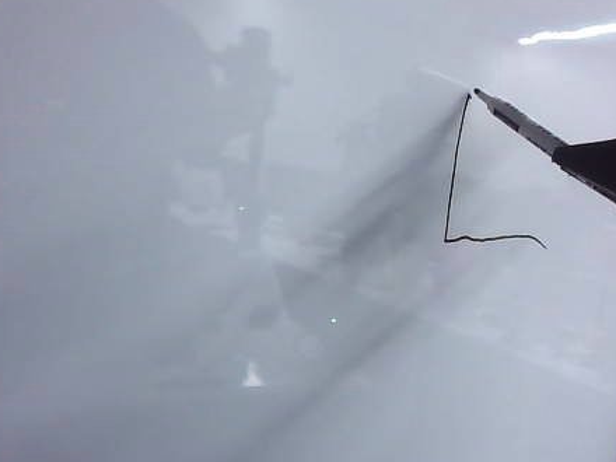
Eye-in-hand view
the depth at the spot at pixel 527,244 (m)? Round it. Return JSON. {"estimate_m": 0.58}
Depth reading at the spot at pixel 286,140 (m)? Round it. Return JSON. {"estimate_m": 0.47}
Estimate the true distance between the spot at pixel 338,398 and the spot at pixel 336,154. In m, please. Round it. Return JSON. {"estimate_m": 0.20}
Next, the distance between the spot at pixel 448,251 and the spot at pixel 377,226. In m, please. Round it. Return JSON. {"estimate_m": 0.08}
